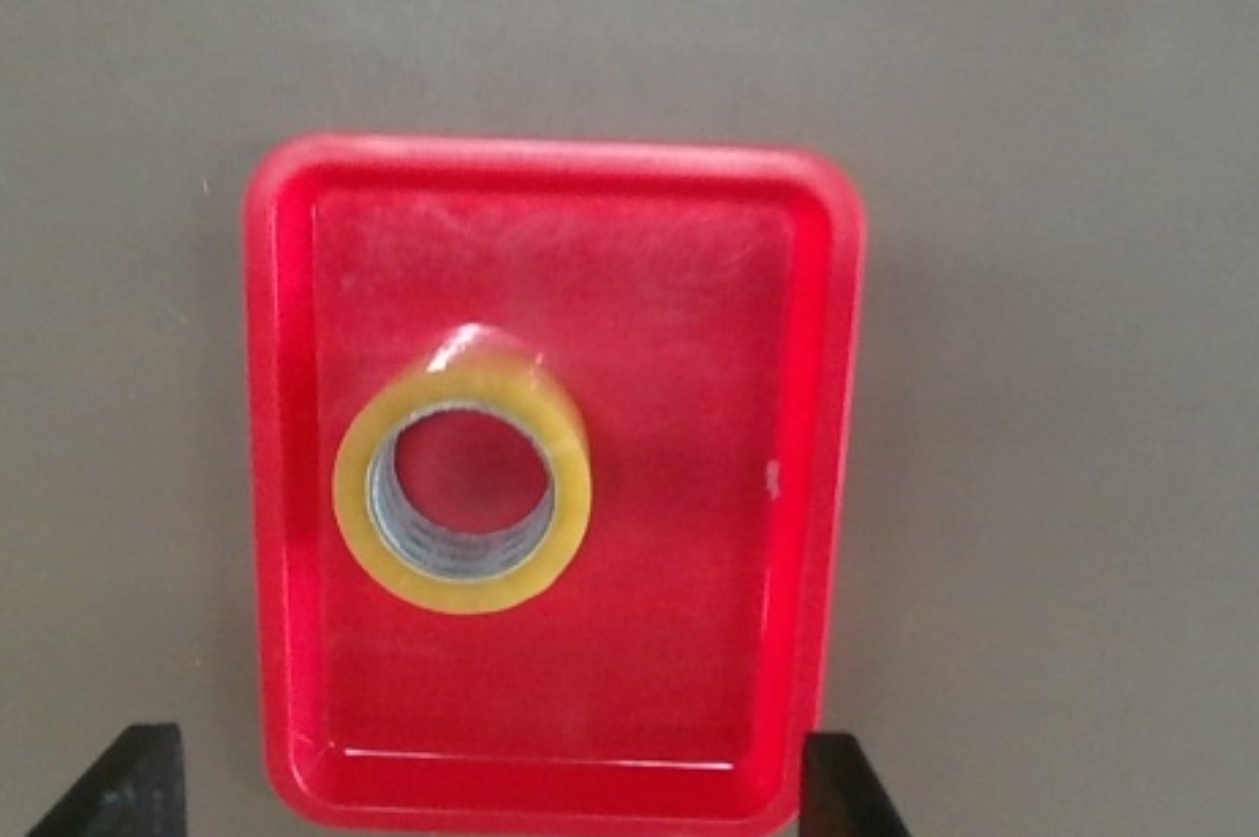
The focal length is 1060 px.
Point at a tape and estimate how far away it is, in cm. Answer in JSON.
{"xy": [447, 572], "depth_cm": 47.1}
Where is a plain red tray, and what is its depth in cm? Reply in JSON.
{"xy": [640, 702], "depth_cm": 53.4}
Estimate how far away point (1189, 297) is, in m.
0.483
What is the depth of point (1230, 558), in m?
0.513
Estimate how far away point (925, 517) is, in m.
0.509
